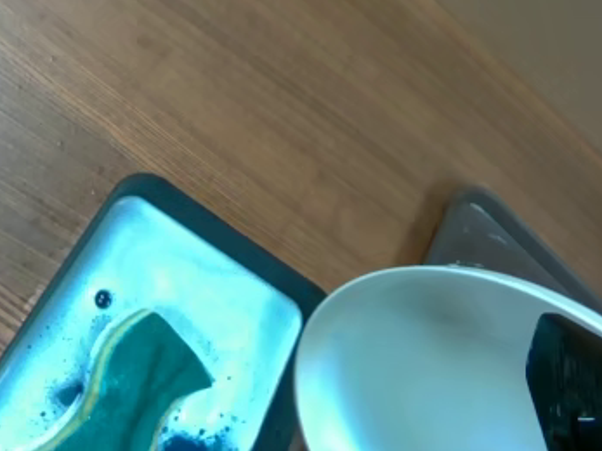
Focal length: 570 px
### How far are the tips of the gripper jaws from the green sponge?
12.1 inches

